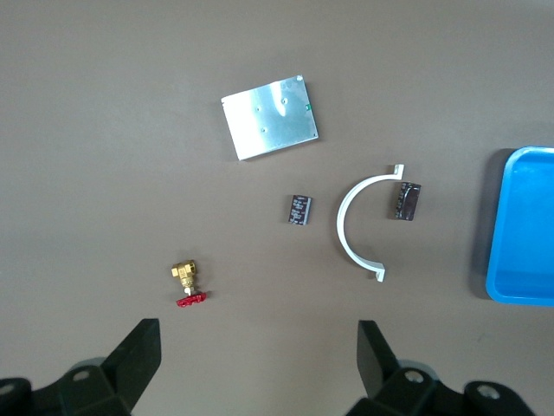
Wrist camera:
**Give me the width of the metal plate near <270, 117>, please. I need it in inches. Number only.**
5.1

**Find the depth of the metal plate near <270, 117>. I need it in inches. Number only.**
20.5

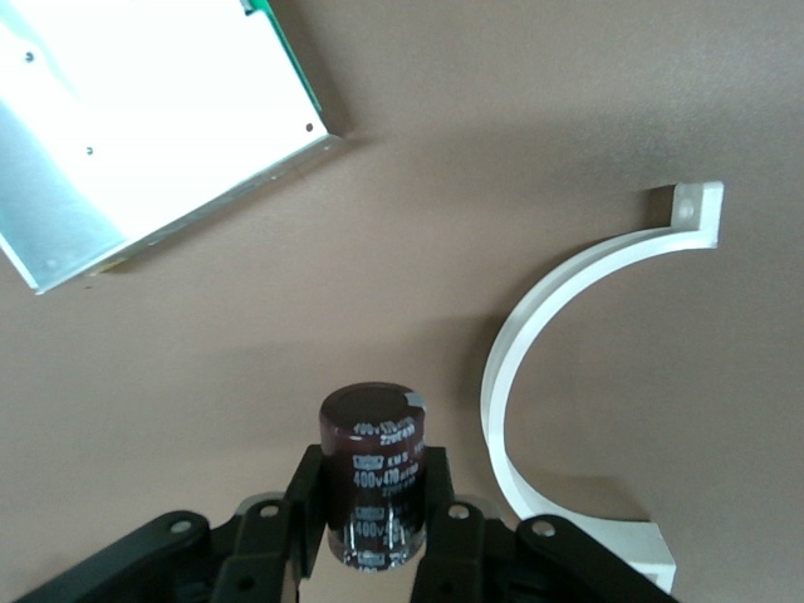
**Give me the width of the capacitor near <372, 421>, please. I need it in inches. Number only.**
1.0

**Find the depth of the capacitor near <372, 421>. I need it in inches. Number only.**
5.0

